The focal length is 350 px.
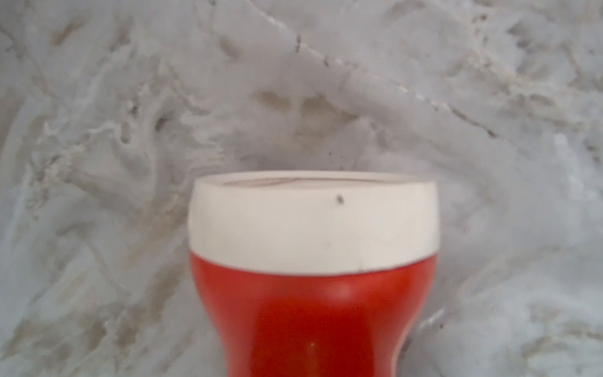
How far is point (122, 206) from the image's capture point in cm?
10.3

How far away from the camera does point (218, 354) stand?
99mm

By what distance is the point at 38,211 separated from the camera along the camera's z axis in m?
0.107

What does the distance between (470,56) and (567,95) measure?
0.025 m

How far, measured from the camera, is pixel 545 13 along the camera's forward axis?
87 mm

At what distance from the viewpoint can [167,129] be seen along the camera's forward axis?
0.331 ft

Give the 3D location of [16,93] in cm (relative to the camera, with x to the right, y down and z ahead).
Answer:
(-8.5, -2.6, 10.8)

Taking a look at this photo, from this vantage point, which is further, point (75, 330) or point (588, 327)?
point (75, 330)

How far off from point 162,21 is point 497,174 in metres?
0.098

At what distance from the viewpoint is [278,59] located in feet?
0.316

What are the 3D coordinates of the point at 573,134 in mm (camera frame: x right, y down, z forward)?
(67, -12, 86)

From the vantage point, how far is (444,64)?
0.296ft

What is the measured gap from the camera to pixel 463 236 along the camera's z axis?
89 millimetres

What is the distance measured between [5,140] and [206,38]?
0.069m

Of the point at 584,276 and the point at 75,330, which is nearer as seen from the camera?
the point at 584,276

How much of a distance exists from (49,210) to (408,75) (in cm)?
11.0

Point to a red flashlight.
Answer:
(312, 341)
